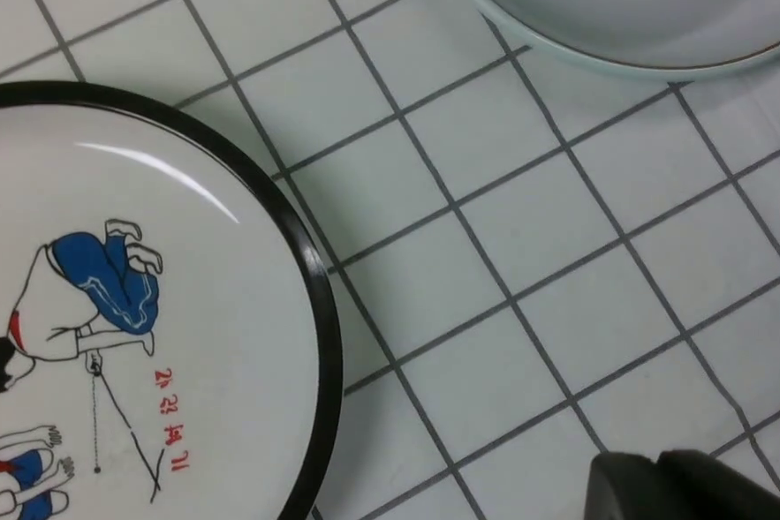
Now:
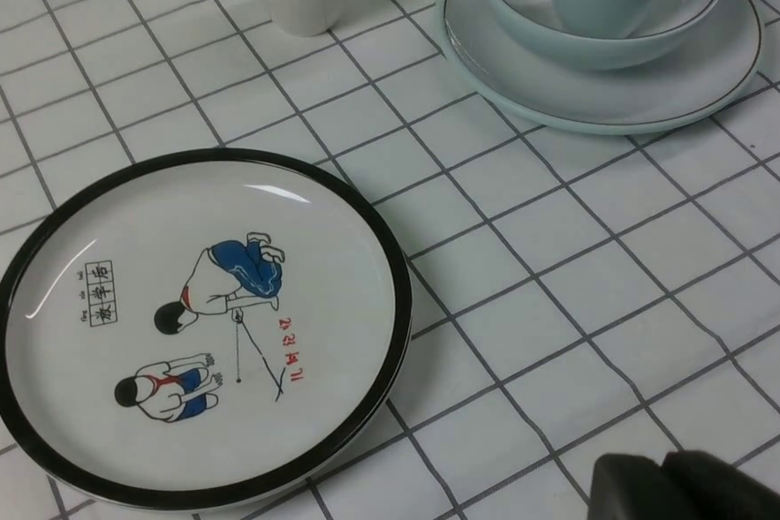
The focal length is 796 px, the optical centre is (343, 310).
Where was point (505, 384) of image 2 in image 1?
[460, 468]
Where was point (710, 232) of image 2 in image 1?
[750, 235]
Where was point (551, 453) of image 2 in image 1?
out of view
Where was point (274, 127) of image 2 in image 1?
[144, 16]
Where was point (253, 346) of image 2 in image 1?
[118, 414]
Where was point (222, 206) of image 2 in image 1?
[64, 173]
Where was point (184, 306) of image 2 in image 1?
[13, 346]
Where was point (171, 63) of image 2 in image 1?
out of view
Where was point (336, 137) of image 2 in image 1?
[238, 43]
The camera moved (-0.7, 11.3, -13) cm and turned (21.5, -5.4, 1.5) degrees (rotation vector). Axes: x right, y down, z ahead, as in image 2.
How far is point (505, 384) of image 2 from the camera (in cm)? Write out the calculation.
In image 1: (460, 468)
Lens distortion: small
With the camera's turn undone = (460, 468) rotated by (-21.5, 5.4, -1.5) degrees = (575, 824)
Shift in y = 824 - 384 = 440 px
Pixels from centre = 824 - 310 = 514 px
Depth = (focal length * move down - pixels from centre * move ahead) / shift = (796 * 11.3 - 514 * (-13)) / 440 = (8994.8 - (-6682)) / 440 = 15676.8 / 440 = 35.6 cm
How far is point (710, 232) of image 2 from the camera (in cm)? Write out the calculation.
In image 1: (750, 235)
Lens distortion: small
With the camera's turn undone = (750, 235) rotated by (-21.5, 5.4, -1.5) degrees = (869, 532)
Shift in y = 532 - 232 = 300 px
Pixels from centre = 532 - 310 = 222 px
Depth = (focal length * move down - pixels from centre * move ahead) / shift = (796 * 11.3 - 222 * (-13)) / 300 = (8994.8 - (-2886)) / 300 = 11880.8 / 300 = 39.6 cm
